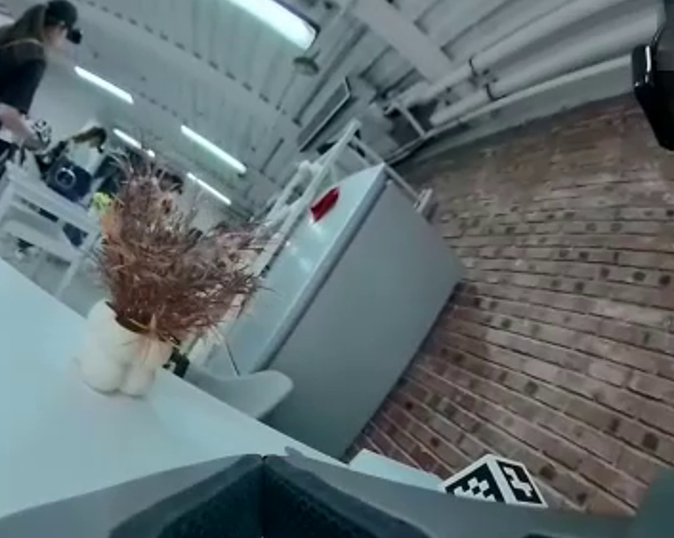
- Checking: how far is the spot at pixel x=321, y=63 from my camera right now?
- 2.416m.
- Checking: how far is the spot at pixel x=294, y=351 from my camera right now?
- 0.902m.
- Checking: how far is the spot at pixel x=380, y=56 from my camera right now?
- 2.095m.
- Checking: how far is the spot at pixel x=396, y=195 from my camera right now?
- 1.048m.
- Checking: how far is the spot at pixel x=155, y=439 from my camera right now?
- 0.223m.
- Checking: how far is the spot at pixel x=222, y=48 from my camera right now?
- 2.623m.
